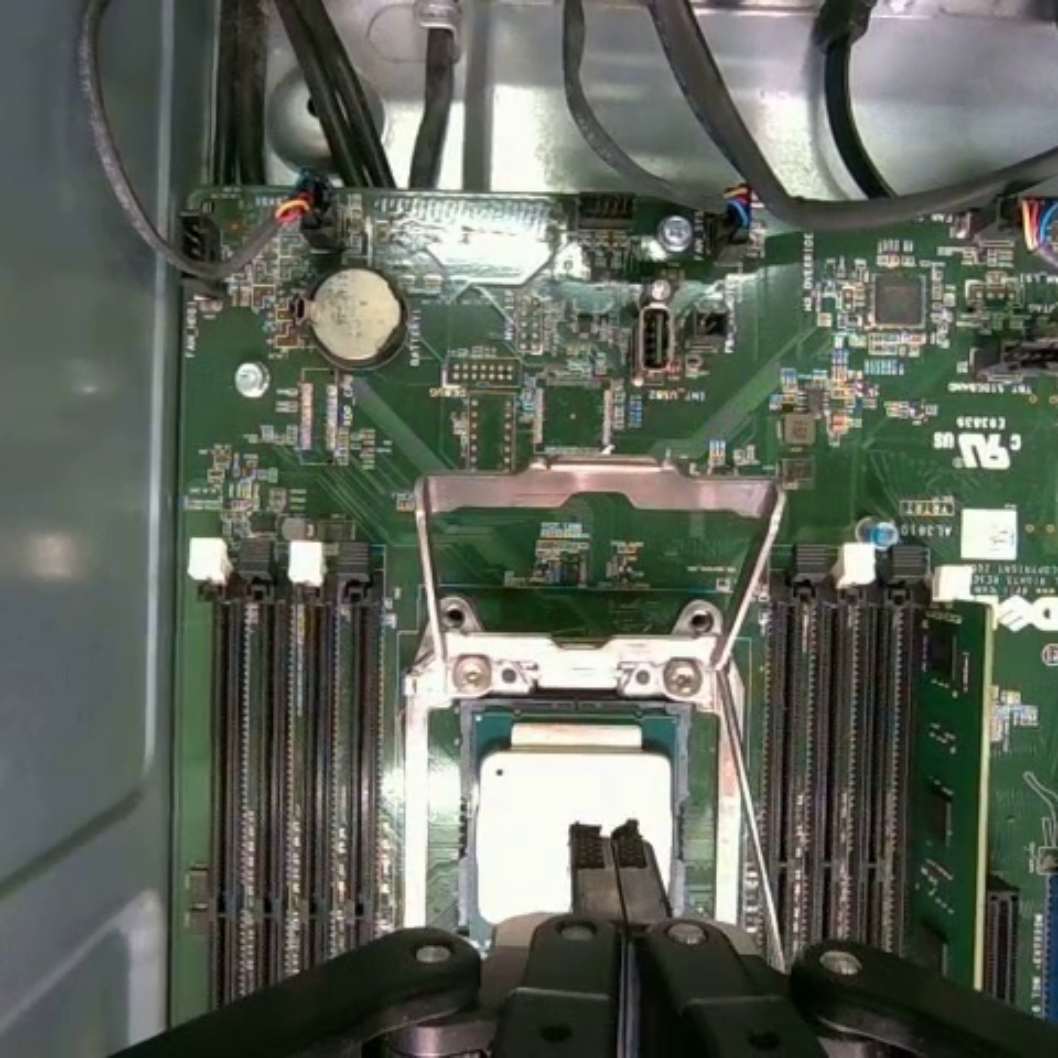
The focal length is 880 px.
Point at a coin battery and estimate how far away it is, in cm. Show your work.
Pixel: (355, 316)
Endpoints: (319, 279), (394, 354)
Size in pixels = sqrt((394 - 319)**2 + (354 - 279)**2) = 106 px
Physical size ~ 2.4 cm
Depth = focal length * physical size / size in pixels = 880 * 2.4 / 106 = 19.9 cm
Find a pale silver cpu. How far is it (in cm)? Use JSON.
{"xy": [552, 794], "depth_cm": 19.3}
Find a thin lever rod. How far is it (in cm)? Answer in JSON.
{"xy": [763, 882], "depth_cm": 20.1}
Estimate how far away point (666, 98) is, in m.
0.215
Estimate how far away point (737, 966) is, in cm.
10.4
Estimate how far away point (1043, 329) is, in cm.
20.1
